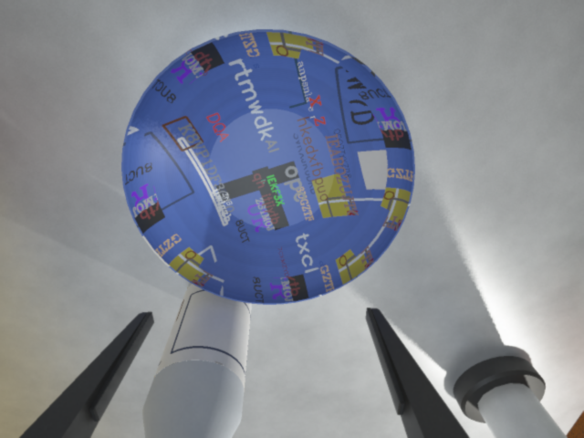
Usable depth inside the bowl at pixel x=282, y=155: 1.5 in
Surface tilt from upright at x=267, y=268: 49 deg
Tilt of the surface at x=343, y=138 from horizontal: 33 deg
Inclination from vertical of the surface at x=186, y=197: 55 deg
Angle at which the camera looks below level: 62 deg
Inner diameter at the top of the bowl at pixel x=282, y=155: 6.7 in
